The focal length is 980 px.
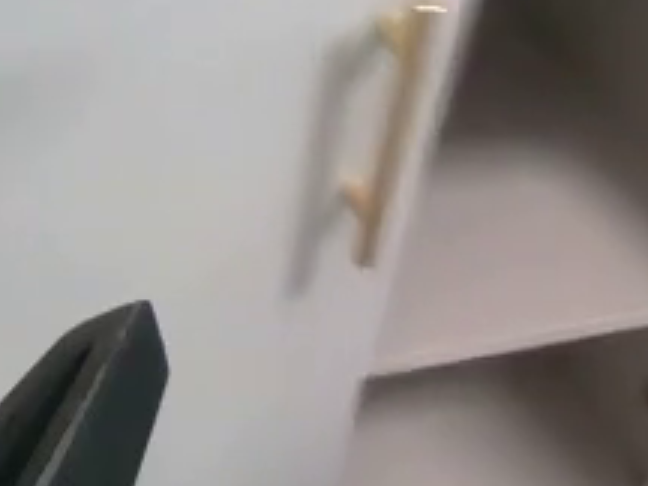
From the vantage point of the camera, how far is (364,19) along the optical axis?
422 millimetres

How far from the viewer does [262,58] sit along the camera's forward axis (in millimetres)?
417

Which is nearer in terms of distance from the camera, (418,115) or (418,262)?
(418,115)

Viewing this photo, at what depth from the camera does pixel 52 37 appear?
0.376 metres

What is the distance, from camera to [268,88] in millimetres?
430

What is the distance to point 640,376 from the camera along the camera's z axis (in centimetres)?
92.4

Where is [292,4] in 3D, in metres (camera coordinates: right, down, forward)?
(-0.011, -0.093, 0.404)

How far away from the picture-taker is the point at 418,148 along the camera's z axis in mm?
489

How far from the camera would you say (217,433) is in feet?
1.946

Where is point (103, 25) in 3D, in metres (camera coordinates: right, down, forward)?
(-0.078, -0.078, 0.381)

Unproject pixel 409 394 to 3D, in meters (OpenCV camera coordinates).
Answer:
(0.086, 0.152, 0.970)

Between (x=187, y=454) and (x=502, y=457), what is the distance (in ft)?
1.472

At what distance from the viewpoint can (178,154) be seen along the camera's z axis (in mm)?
437

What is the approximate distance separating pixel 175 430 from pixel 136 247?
15.2 cm

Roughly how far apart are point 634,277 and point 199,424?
38.2 centimetres

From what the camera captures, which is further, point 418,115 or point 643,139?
point 643,139

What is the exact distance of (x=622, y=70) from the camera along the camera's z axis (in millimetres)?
911

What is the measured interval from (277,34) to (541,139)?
50.7 cm

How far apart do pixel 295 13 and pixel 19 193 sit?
13.4cm

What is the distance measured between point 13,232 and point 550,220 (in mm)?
480
